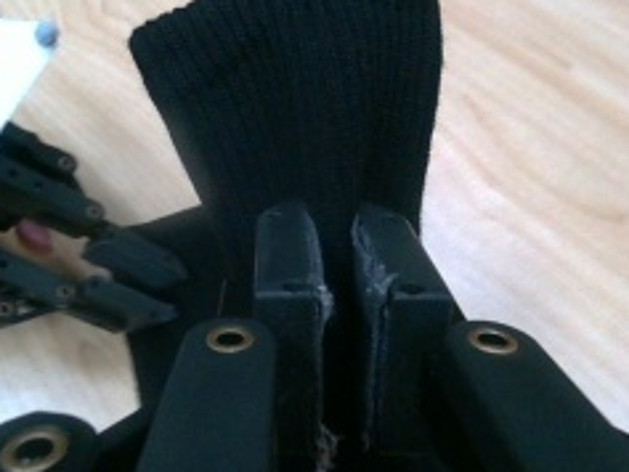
- Quick sanity check: the spot at pixel (367, 91) more than 20 centimetres out from the camera? Answer in JSON.
- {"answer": false}
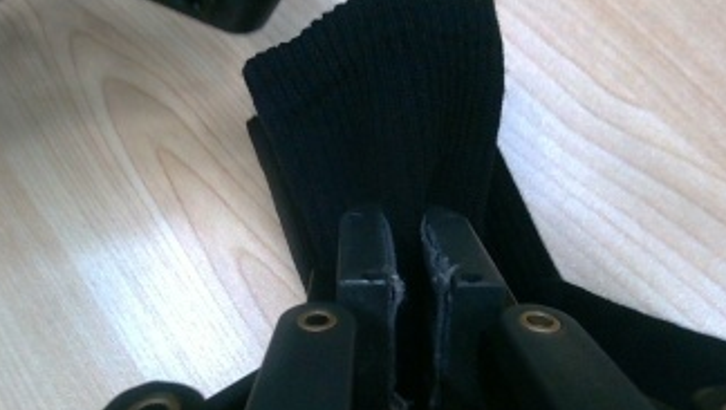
- Quick sanity check: the spot at pixel (164, 66) more than 30 centimetres out from the camera? Answer in JSON.
- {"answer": false}
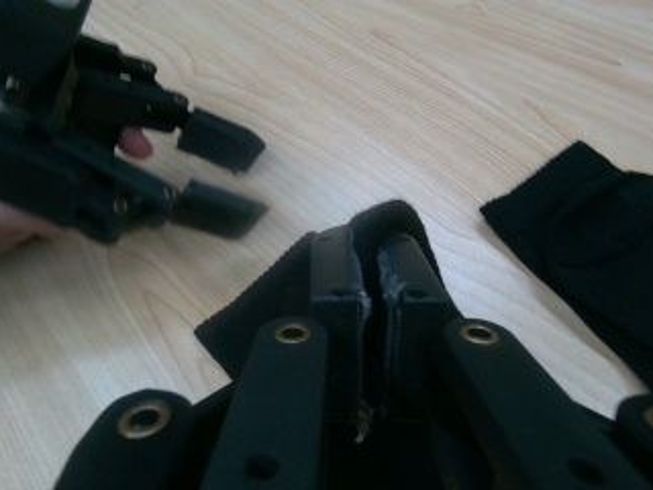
- Quick sanity check: the flat sock @ (649, 254) more than 8.3 centimetres out from the camera? Answer in JSON.
- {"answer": true}
